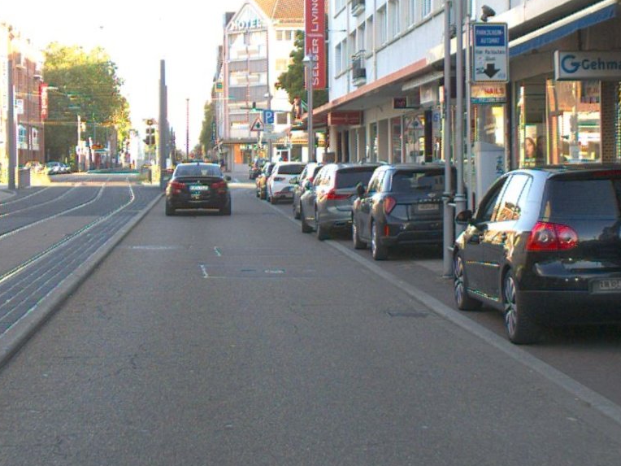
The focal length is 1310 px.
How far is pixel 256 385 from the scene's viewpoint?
923 cm

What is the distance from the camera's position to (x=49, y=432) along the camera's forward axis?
25.1 ft

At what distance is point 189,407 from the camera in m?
8.39

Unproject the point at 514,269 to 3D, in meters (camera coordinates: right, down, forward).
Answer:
(1.78, 0.30, 11.66)

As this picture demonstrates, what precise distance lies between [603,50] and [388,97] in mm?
24200

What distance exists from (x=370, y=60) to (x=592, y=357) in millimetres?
41469

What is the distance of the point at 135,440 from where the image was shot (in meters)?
7.45

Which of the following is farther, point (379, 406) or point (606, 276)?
point (606, 276)

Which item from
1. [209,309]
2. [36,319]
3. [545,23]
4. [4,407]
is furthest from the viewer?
[545,23]

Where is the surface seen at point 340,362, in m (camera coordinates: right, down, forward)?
(0.24, 0.96, 10.37)

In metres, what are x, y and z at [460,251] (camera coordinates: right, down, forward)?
(1.61, 0.19, 14.30)

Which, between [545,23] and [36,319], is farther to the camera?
[545,23]

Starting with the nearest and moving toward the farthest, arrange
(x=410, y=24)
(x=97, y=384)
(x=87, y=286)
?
(x=97, y=384)
(x=87, y=286)
(x=410, y=24)

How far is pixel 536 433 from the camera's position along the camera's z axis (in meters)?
7.72

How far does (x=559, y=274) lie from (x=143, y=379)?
143 inches

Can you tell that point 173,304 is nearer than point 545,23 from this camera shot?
Yes

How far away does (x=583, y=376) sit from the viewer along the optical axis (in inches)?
380

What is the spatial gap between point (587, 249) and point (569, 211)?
1.13 ft

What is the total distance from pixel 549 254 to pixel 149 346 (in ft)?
11.2

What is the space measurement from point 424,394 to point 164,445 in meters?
2.27

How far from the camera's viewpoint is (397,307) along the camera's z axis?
14486mm

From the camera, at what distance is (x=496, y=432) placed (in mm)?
7823

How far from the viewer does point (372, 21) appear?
5248cm
